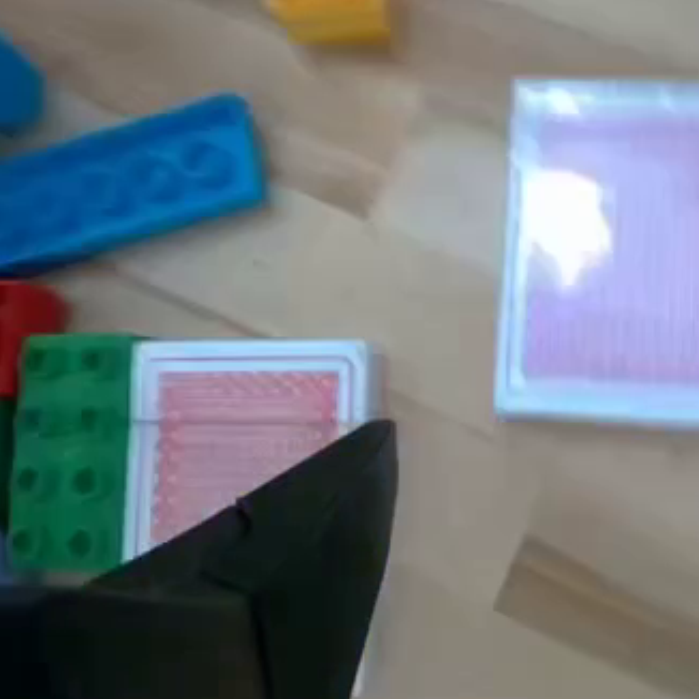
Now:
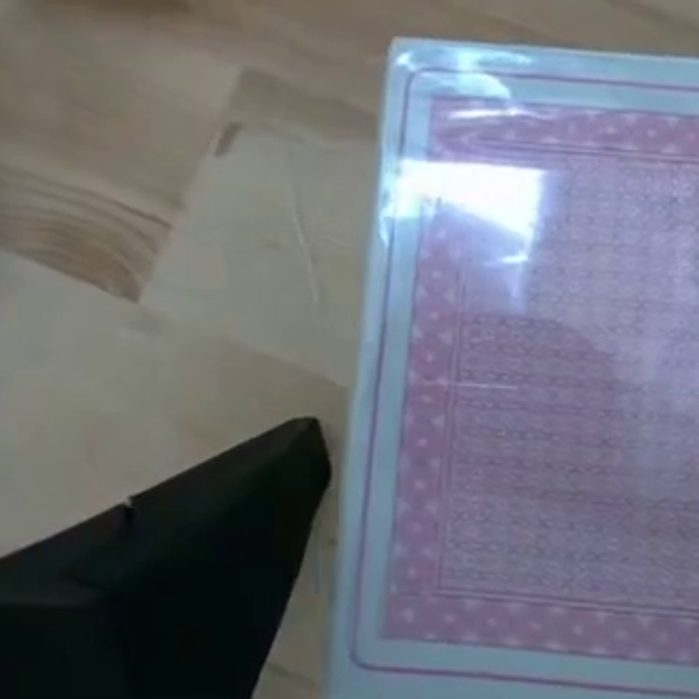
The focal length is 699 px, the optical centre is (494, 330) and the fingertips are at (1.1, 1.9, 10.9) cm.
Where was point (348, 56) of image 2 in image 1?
[486, 86]
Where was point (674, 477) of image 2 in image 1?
[667, 306]
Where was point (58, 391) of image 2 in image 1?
[328, 266]
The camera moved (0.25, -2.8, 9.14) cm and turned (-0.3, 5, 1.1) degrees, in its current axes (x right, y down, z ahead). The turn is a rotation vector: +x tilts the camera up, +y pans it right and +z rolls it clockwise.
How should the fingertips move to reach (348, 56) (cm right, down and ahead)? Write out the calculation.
Same point in image 1: (486, 86)
Lens distortion: small
Without the rotation = (486, 86) rotated by (0.3, -5, -1.1) degrees = (420, 81)
Shift in x = 420 − 348 = 72 px
Pixels from centre = 420 − 494 = -74 px
Depth = (focal length × move right − pixels from centre × move ahead) / shift = (699 × 0.25 − (-74) × 9.14) / 72 = (174.75 − (-676.36)) / 72 = 851.11 / 72 = 11.8 cm
Right of the camera = (x − centre x) × depth / focal length = (348 − 494) × 11.8 / 699 = -2.5 cm
Down from the camera = (y − centre y) × depth / focal length = (56 − 330) × 11.8 / 699 = -4.6 cm
From the fingertips = (right, down, depth) − fingertips = (-2.5, -4.6, 11.8) − (1.1, 1.9, 10.9) = (-3.6, -6.5, 0.9) cm
Would the fingertips close on that exact spot? no
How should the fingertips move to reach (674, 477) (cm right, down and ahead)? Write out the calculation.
Same point in image 1: (667, 306)
Lens distortion: small
Without the rotation = (667, 306) rotated by (0.3, -5, -1.1) degrees = (603, 300)
Shift in y = 300 − 477 = -177 px
Pixels from centre = 300 − 330 = -30 px
Depth = (focal length × move down − pixels from centre × move ahead) / shift = (699 × (-2.8) − (-30) × 9.14) / (-177) = (-1957.2 − (-274.2)) / (-177) = -1683 / (-177) = 9.5 cm
Right of the camera = (x − centre x) × depth / focal length = (674 − 494) × 9.5 / 699 = 2.4 cm
Down from the camera = (y − centre y) × depth / focal length = (477 − 330) × 9.5 / 699 = 2.0 cm
From the fingertips = (right, down, depth) − fingertips = (2.4, 2.0, 9.5) − (1.1, 1.9, 10.9) = (1.3, 0.1, -1.4) cm
Would the fingertips close on that exact spot? yes
